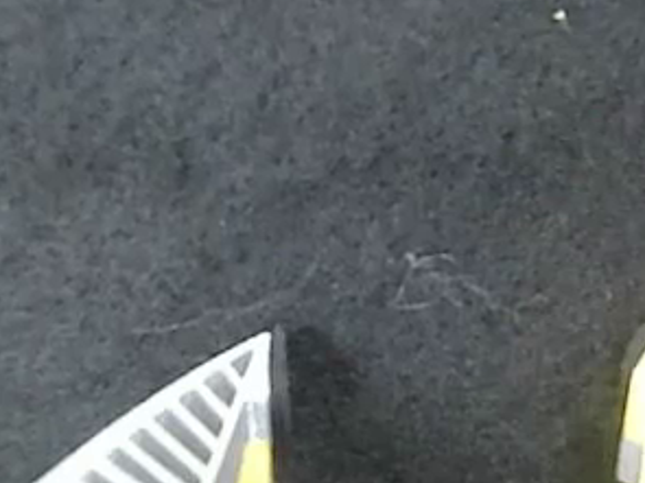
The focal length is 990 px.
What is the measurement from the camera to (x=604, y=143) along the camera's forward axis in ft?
0.489

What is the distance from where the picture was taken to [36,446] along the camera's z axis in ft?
0.529

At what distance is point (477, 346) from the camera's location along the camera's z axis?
0.154m

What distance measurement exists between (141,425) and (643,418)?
59mm

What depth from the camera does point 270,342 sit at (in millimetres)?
131

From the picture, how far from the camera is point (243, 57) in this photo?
0.152 metres

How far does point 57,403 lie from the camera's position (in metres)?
0.160

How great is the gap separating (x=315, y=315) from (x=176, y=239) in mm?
25

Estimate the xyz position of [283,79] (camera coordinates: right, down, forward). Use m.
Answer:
(-0.006, -0.025, 0.152)

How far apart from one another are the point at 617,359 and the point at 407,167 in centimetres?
4.3

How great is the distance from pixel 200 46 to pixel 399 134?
1.32 inches

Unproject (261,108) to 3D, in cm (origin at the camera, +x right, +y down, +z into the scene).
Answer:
(-0.9, -2.1, 15.3)

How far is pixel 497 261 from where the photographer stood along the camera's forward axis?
15.2cm

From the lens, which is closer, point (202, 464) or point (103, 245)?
point (202, 464)

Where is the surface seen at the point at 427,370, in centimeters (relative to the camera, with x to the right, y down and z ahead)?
(1.6, 2.0, 15.5)

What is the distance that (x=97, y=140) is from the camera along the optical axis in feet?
0.509

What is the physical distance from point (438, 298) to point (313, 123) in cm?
3.3

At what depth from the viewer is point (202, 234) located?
156mm

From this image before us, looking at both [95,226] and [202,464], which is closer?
[202,464]

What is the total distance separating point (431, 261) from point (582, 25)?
0.042m
